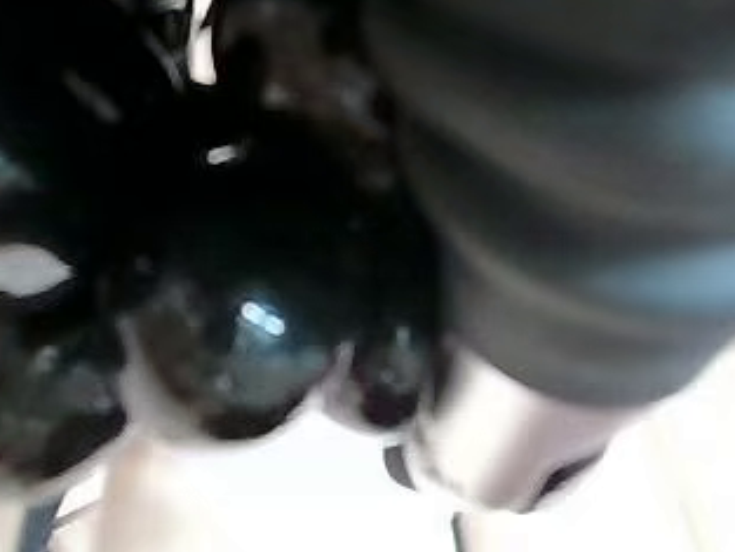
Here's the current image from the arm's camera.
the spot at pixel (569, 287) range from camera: 6.6cm.
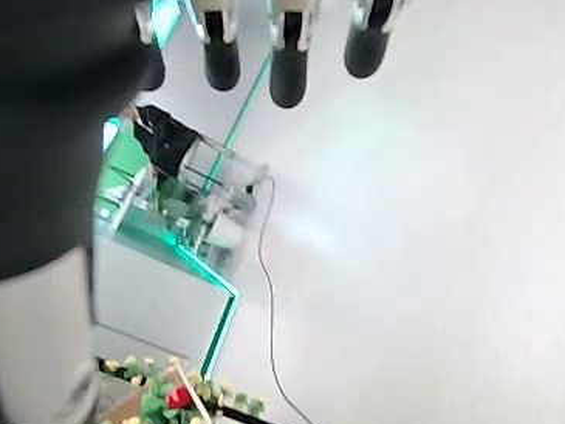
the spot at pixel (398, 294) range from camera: 130.8cm.
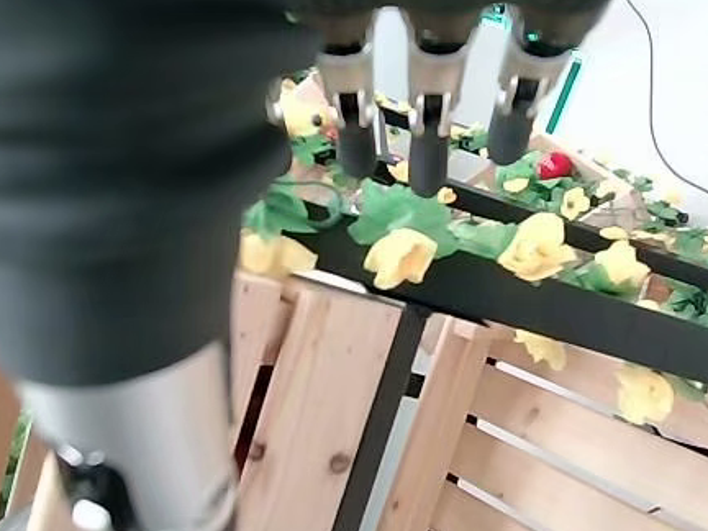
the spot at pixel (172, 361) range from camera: 6.6cm.
